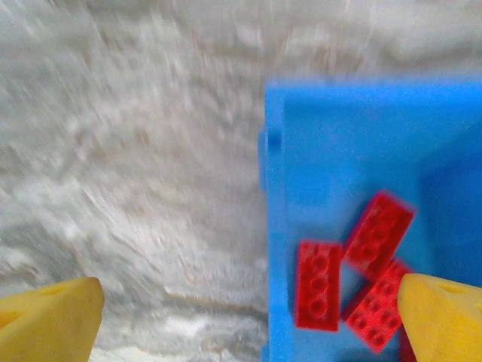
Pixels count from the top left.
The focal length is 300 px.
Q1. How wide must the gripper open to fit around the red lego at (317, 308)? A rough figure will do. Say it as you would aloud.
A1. Three centimetres.

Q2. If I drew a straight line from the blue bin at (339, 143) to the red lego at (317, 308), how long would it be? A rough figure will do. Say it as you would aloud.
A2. Thirteen centimetres.

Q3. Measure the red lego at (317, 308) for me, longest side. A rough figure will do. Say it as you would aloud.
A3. Six centimetres.

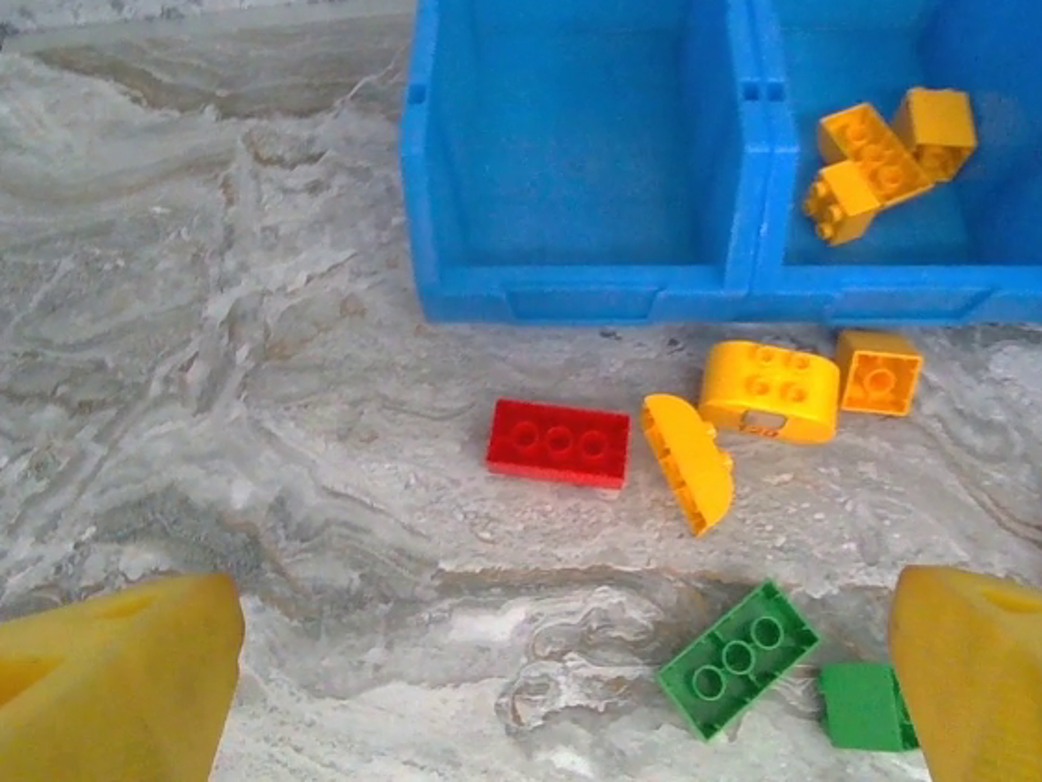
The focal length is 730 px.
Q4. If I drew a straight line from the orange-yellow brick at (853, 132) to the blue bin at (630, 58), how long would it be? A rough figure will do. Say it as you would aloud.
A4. Fourteen centimetres.

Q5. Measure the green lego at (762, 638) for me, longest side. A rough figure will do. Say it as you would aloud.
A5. Six centimetres.

